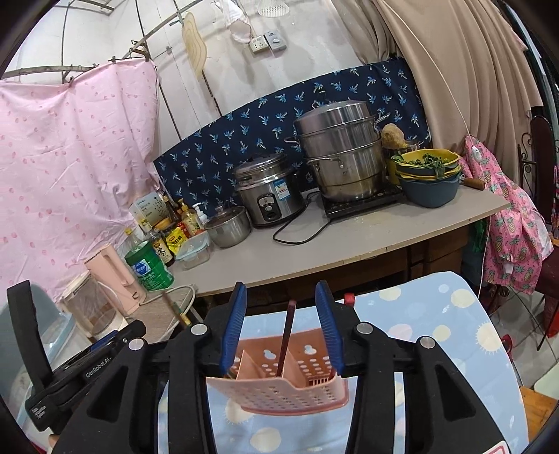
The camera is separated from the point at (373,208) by 68.3 cm.
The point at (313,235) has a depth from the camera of 67.0 cm.
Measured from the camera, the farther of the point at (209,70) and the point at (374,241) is the point at (209,70).
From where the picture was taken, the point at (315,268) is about 54.0 cm away.
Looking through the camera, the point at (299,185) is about 105.9 cm away.
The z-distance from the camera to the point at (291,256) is 62.5 cm.
